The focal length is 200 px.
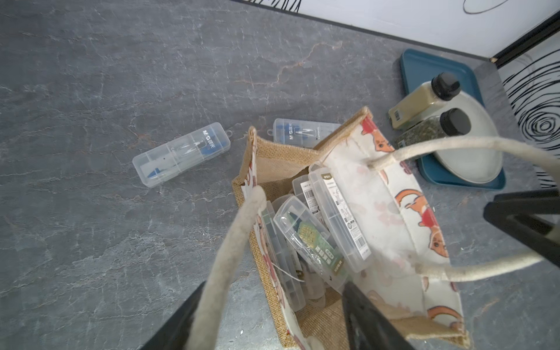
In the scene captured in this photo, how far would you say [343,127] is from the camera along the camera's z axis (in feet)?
0.651

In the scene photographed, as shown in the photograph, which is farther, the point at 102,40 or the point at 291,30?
the point at 291,30

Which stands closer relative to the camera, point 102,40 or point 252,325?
point 252,325

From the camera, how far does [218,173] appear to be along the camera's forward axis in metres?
0.294

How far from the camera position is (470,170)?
1.311ft

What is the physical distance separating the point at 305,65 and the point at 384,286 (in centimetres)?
36.7

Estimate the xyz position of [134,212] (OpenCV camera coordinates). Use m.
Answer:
(-0.188, 0.044, 0.255)

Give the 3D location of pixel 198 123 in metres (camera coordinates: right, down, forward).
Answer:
(-0.125, -0.079, 0.307)

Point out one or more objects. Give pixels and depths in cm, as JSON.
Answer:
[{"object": "compass case", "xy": [181, 153], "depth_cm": 27.2}]

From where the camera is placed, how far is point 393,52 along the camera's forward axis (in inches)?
18.05

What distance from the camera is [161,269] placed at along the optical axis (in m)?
0.246

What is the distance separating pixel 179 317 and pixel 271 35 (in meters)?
0.441

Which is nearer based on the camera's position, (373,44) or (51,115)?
(51,115)

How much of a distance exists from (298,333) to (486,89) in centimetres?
71.4

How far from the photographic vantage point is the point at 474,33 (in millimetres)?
507

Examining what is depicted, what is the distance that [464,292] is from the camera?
0.342 m

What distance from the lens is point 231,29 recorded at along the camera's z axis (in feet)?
1.198

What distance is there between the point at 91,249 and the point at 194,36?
0.338 meters
